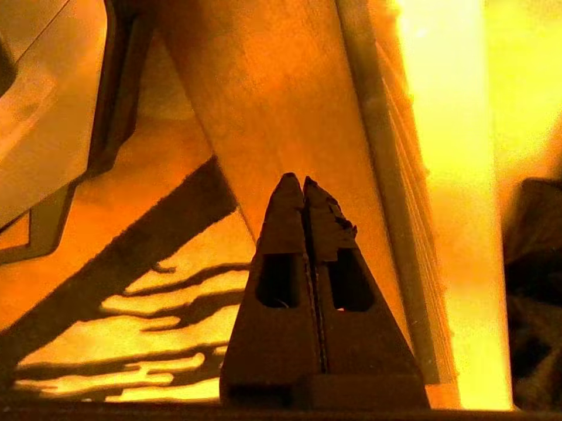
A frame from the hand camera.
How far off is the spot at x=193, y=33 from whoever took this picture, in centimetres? Approx. 47.2 centimetres.
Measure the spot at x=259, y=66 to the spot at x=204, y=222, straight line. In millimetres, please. Approx. 259 millimetres.
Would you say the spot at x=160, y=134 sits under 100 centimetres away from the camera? Yes.
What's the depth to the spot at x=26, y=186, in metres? Approx. 0.327 metres.
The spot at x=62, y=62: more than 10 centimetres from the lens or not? Yes.
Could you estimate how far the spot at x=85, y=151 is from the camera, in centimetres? Approx. 31.3 centimetres.
